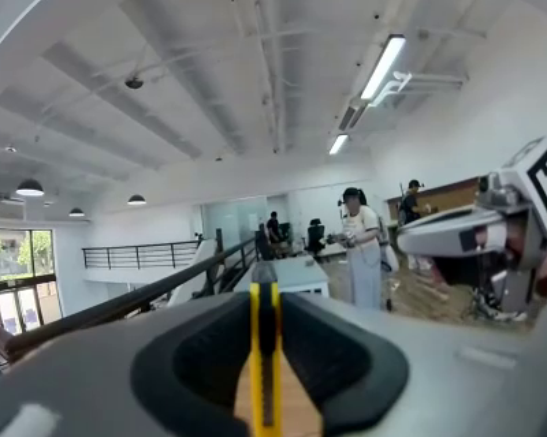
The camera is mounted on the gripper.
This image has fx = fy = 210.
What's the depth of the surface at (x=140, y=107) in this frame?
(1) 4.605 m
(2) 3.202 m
2
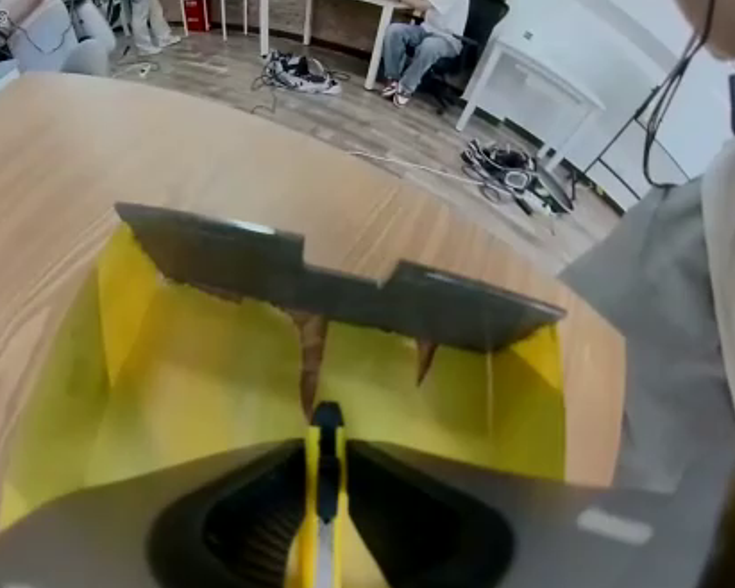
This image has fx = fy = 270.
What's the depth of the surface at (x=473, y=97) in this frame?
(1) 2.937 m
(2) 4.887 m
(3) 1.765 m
3
